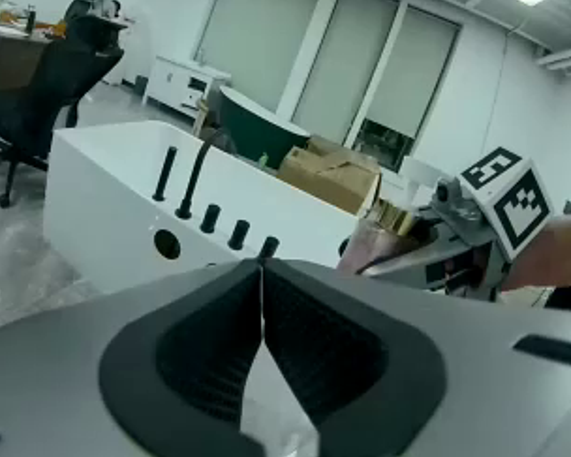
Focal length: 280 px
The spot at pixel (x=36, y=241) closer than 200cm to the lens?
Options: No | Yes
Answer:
Yes
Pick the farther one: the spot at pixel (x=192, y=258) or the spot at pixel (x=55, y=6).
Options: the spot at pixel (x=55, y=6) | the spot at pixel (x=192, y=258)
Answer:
the spot at pixel (x=55, y=6)
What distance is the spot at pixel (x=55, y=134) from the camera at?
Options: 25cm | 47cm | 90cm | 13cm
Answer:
90cm
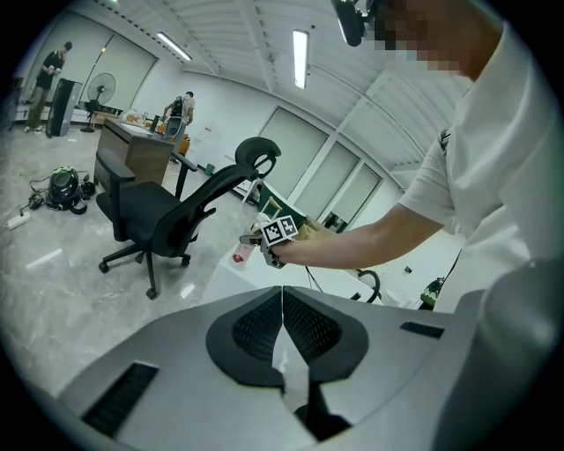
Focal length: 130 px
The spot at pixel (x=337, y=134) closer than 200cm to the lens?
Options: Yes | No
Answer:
No
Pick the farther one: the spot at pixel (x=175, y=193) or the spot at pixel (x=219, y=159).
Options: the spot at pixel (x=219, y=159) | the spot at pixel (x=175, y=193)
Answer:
the spot at pixel (x=219, y=159)
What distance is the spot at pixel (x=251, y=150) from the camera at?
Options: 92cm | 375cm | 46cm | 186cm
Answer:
46cm
